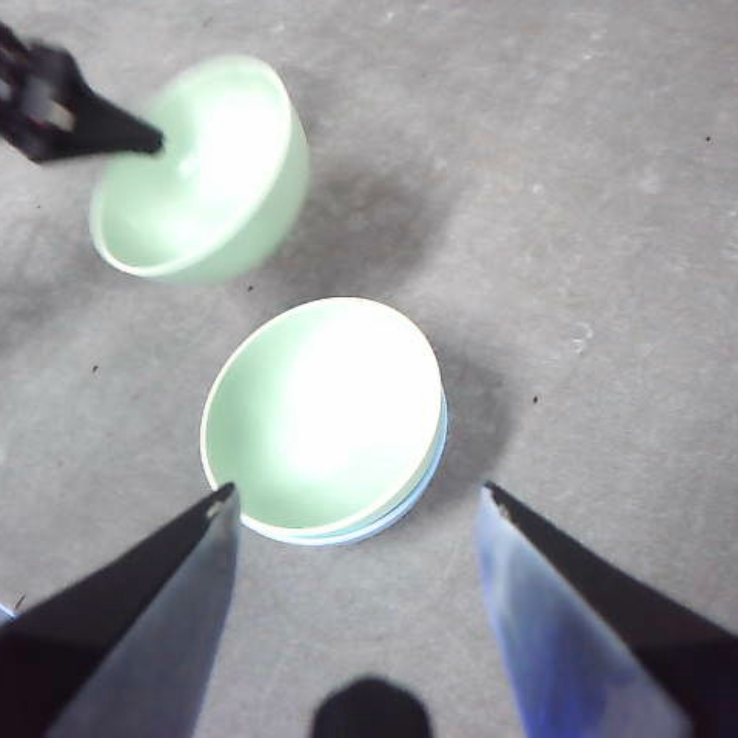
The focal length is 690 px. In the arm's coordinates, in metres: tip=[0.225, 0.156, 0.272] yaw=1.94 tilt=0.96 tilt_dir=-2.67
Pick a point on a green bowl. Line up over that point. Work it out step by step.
Green bowl: pixel (196, 213)
Going straight down, the gripper lands at: (427, 700)
Error right in the picture ≈ -0.141 m
Error up in the picture ≈ 0.298 m
Picture right, in the arm's axes = (cos(yaw), sin(yaw)) = (cos(1.94), sin(1.94)) = (-0.361, 0.933)
Picture up, in the arm's axes = (-sin(yaw), cos(yaw)) = (-0.933, -0.361)
Move = error right * picture right + error up * picture up = -0.141 * (-0.361, 0.933) + 0.298 * (-0.933, -0.361) = (-0.227, -0.239) m
New position = tip + move = (0.225, 0.156) + (-0.227, -0.239) = (-0.002, -0.083) m
Length of the move = sqrt((-0.227)^2 + (-0.239)^2) = 0.330 m
Lined up before moving (within 0.02 m)? 0.330 >= 0.02, so no
